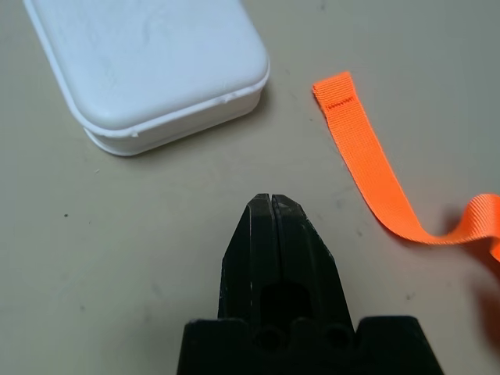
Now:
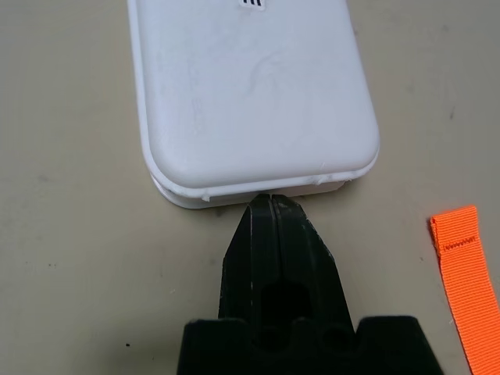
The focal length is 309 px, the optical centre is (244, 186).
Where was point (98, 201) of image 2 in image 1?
[16, 108]
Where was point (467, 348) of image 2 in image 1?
[358, 181]
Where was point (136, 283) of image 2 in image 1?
[62, 166]
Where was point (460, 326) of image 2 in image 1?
[350, 165]
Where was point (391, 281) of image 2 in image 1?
[283, 137]
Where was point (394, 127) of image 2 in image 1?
[269, 20]
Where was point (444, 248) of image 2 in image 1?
[327, 108]
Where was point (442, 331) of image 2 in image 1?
[333, 169]
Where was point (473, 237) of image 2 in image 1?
[352, 97]
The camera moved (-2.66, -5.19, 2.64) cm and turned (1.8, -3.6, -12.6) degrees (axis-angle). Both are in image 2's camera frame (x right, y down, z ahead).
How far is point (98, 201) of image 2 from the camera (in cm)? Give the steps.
Same point in image 1: (16, 108)
Lens distortion: small
Without the rotation = (16, 108) rotated by (-1.8, 3.6, 12.6) degrees = (66, 78)
Parallax in y = 78 - 201 = -123 px
Pixels from centre = 78 - 186 = -108 px
Depth = (focal length * move down - pixels from centre * move ahead) / parallax = (309 * (-5.19) - (-108) * 2.64) / (-123) = (-1603.71 - (-285.12)) / (-123) = -1318.59 / (-123) = 10.7 cm
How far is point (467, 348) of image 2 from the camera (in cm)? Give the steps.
Same point in image 1: (358, 181)
Lens distortion: small
Without the rotation = (358, 181) rotated by (-1.8, 3.6, 12.6) degrees = (378, 218)
Parallax in y = 218 - 348 = -130 px
Pixels from centre = 218 - 186 = 32 px
Depth = (focal length * move down - pixels from centre * move ahead) / parallax = (309 * (-5.19) - 32 * 2.64) / (-130) = (-1603.71 - 84.48) / (-130) = -1688.19 / (-130) = 13.0 cm
